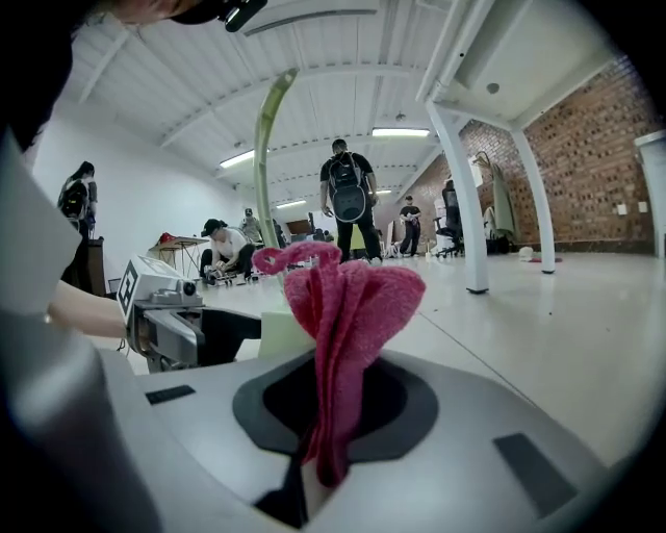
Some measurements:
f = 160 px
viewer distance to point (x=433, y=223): 391.2 cm
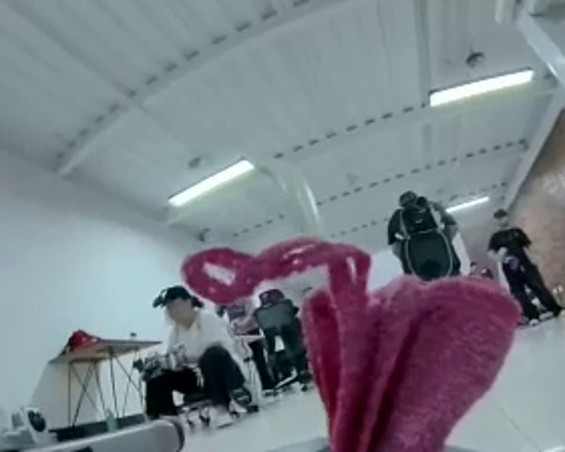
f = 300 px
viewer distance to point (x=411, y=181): 508.1 cm
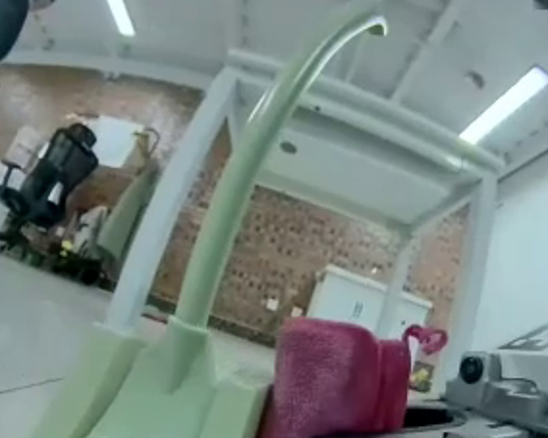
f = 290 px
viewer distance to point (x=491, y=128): 238.2 cm
